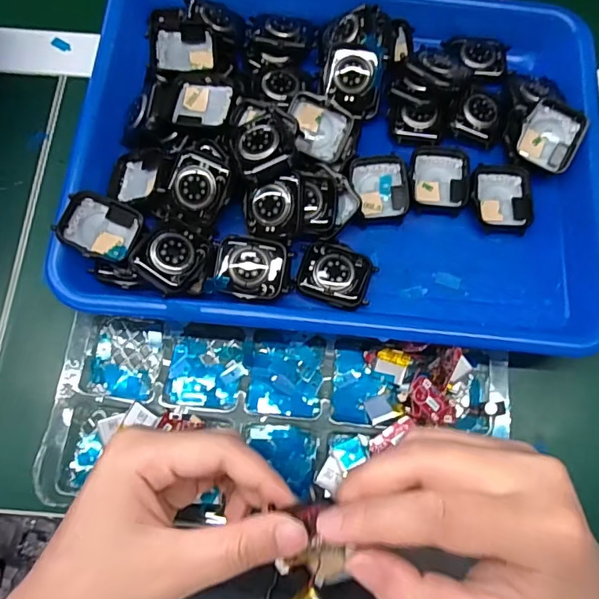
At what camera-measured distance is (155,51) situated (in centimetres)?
31.5

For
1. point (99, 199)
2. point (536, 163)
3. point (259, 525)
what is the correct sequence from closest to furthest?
1. point (259, 525)
2. point (99, 199)
3. point (536, 163)

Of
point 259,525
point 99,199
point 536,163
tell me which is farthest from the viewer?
point 536,163

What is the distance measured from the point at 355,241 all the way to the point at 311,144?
0.227 ft

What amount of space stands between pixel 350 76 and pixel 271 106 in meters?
0.059

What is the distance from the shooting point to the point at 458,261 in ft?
1.021

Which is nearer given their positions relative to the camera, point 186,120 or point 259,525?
point 259,525

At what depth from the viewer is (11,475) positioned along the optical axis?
30.3 centimetres

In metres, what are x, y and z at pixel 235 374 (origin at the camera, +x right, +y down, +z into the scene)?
(-0.039, 0.045, 0.301)

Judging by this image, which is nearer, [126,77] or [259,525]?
[259,525]

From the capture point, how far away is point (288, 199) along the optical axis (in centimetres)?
28.7

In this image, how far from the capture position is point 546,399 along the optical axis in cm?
31.3

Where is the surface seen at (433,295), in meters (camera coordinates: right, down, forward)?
(0.082, -0.003, 0.305)

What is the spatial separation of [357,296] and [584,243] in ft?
0.464

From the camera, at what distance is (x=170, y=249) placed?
0.910 feet

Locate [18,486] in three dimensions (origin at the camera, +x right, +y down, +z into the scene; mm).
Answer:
(-171, 114, 303)

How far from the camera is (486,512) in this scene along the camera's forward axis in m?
0.172

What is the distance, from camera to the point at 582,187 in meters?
0.311

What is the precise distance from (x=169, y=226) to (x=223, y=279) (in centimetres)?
4.3

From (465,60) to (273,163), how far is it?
0.547 feet

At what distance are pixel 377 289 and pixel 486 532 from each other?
0.159 m

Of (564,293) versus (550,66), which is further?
(550,66)

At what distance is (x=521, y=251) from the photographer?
315 mm
